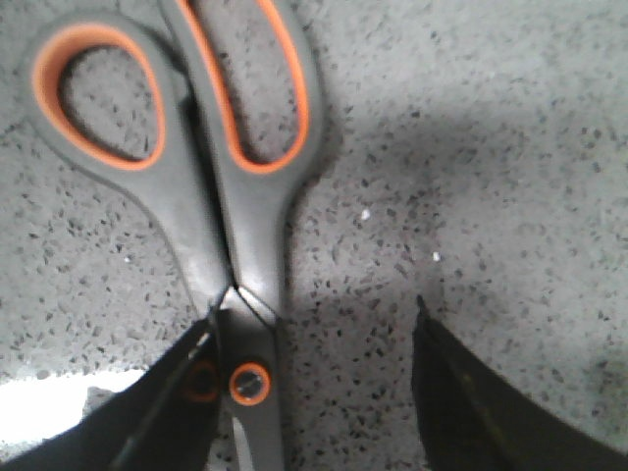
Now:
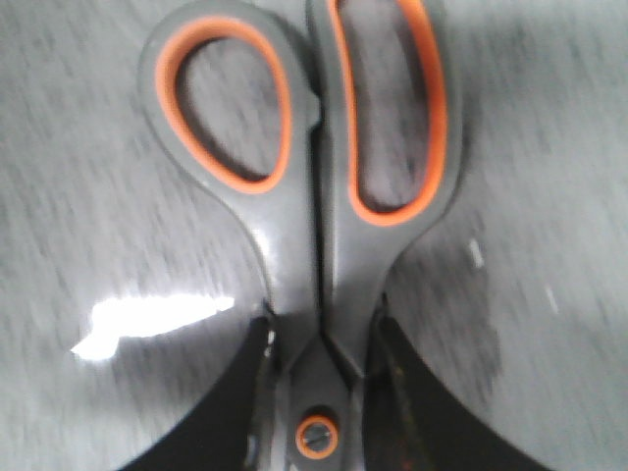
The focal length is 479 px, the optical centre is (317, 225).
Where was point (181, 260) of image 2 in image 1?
[89, 235]
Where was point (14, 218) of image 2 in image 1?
out of view
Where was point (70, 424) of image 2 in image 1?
out of view
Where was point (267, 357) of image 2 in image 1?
on the gripper
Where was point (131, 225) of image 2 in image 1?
[39, 201]
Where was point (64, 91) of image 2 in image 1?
out of view
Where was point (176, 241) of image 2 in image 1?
[84, 217]
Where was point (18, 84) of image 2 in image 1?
out of view
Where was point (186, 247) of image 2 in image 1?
[95, 222]
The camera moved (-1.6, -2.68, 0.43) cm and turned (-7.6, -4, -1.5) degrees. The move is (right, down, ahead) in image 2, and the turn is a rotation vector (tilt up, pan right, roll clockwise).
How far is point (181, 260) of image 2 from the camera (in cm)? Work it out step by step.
In image 1: (89, 235)
Lens distortion: small
With the camera's turn undone = (89, 235) rotated by (7.6, 4, 1.5) degrees = (128, 166)
Parallax in y = 166 - 260 = -94 px
Pixels from centre = 166 - 225 = -59 px
Depth = (focal length × move down - pixels from centre × move ahead) / parallax = (479 × (-2.68) - (-59) × 0.43) / (-94) = (-1283.72 - (-25.37)) / (-94) = -1258.35 / (-94) = 13.4 cm
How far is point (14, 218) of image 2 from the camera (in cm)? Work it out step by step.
In image 1: out of view, so can't triangulate
Estimated depth ≈ 13.2 cm
